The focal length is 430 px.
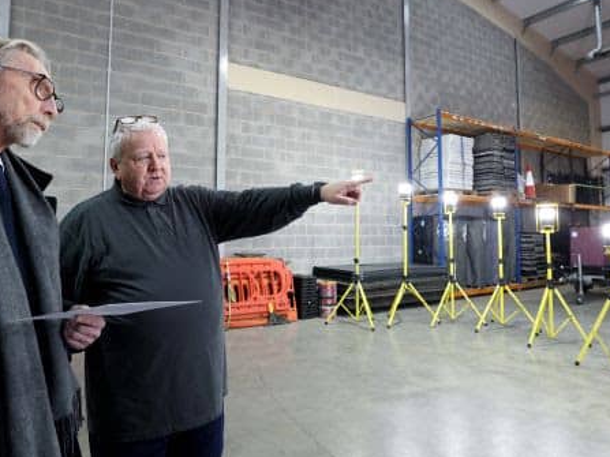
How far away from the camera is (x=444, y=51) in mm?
8934

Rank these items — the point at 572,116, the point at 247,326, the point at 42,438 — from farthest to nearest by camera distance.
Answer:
the point at 572,116
the point at 247,326
the point at 42,438

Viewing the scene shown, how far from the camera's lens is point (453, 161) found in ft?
25.8

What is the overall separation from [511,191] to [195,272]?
27.6ft

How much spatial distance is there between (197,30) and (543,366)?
19.0 feet

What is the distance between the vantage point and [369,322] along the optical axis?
577 centimetres

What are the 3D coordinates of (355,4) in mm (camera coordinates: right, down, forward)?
(880, -3893, 7614)

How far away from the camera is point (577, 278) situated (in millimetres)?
7894

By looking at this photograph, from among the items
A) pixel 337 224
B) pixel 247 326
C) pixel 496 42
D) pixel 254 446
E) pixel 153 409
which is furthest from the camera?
pixel 496 42

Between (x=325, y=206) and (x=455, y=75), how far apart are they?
4.45m

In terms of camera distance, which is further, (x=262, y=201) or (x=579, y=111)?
(x=579, y=111)

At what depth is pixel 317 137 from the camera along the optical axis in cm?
706

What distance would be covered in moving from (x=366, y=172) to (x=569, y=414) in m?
5.27

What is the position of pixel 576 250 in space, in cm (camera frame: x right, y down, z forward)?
(552, 45, 882)

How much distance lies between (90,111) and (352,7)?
478 centimetres

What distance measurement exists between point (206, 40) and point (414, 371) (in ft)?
16.8

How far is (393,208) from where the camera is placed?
794cm

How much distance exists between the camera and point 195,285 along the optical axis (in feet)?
4.45

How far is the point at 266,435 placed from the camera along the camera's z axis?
2487 mm

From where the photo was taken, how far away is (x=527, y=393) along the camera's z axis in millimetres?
3136

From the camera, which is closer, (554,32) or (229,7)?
(229,7)

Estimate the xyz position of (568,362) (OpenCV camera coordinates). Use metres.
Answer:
(2.38, 1.21, 3.91)

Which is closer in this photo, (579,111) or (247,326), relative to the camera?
(247,326)
